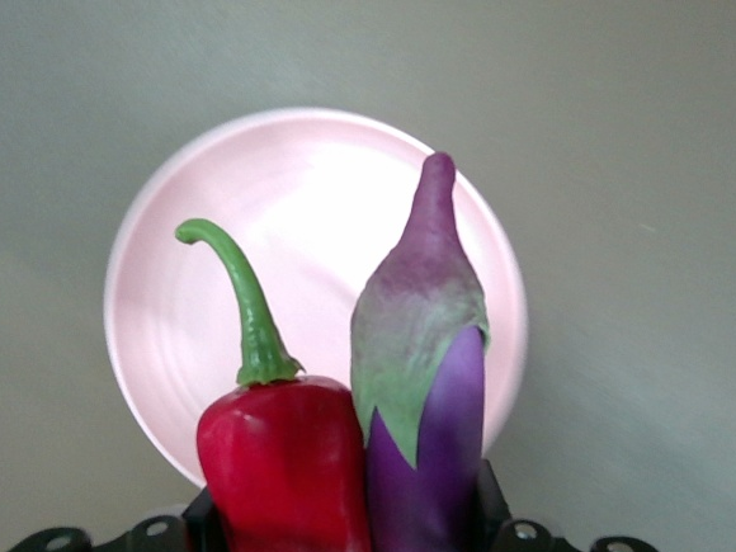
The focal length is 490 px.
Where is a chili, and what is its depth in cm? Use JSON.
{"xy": [284, 481], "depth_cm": 11.7}
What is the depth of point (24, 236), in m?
0.26
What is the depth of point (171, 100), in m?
0.25
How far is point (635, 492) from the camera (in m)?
0.27
